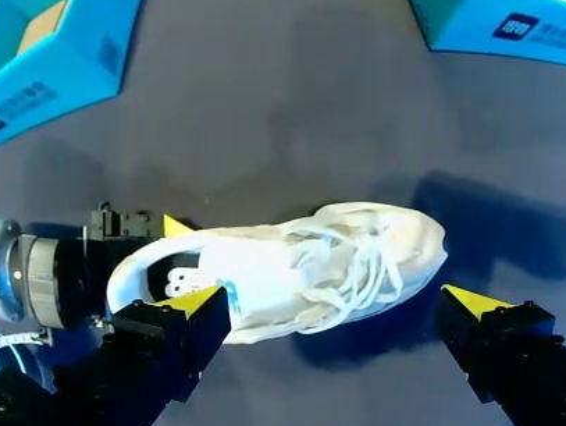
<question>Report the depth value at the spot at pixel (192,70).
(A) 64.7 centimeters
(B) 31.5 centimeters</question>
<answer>B</answer>
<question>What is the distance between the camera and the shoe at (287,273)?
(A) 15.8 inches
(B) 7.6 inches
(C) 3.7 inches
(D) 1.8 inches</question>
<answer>B</answer>
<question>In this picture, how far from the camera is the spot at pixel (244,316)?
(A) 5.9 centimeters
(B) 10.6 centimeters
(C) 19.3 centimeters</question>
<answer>C</answer>
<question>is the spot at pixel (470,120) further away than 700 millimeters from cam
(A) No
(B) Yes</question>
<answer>A</answer>
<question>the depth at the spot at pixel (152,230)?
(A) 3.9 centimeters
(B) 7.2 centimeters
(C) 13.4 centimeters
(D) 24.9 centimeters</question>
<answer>D</answer>
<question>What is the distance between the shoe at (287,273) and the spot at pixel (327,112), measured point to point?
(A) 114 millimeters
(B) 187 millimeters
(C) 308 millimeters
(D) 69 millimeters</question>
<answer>B</answer>
